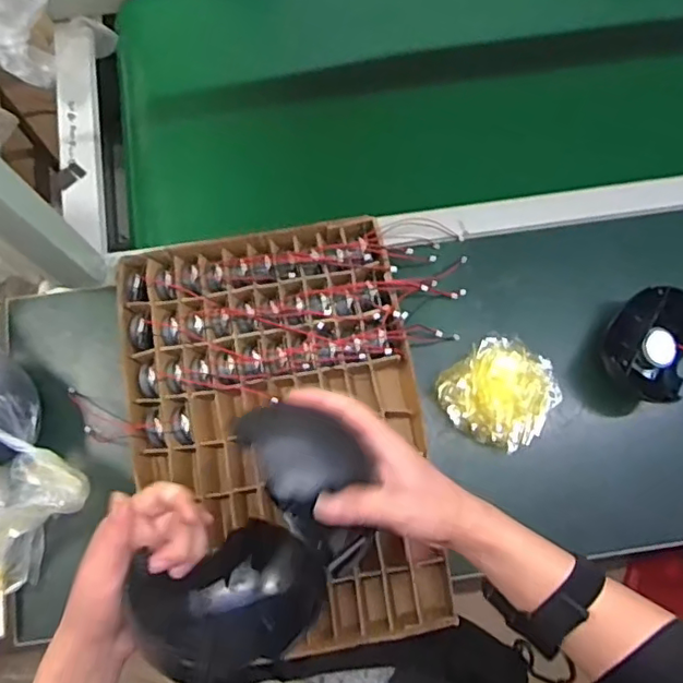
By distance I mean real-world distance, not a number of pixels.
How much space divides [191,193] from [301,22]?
31.8 cm

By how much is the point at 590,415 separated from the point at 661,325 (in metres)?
0.130

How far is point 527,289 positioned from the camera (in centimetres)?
79.2

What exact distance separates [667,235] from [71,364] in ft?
2.495

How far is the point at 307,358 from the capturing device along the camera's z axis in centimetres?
70.8

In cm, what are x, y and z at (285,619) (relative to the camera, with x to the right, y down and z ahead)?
(-3.8, 18.9, 42.8)

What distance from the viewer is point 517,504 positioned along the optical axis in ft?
2.367

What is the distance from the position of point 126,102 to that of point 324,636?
0.764 meters

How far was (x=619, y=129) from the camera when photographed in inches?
33.65

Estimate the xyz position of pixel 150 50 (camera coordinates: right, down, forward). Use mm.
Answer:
(-281, -427, 924)

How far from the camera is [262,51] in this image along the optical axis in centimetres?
97.3

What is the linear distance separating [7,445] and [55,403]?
0.117 meters

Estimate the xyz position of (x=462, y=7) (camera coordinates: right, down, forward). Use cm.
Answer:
(18.0, -49.9, 93.9)

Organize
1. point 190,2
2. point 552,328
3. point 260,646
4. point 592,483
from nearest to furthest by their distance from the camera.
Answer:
point 260,646 < point 592,483 < point 552,328 < point 190,2

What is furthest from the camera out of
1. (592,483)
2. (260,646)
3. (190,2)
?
(190,2)

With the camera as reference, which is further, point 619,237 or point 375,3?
point 375,3

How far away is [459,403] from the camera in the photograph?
70.3 cm

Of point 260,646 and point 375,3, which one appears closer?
point 260,646

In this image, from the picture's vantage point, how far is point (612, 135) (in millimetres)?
859

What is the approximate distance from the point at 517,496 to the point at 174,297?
458mm

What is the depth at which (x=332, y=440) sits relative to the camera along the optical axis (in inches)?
16.47

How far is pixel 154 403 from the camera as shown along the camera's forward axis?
706 millimetres

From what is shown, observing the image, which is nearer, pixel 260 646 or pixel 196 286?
pixel 260 646
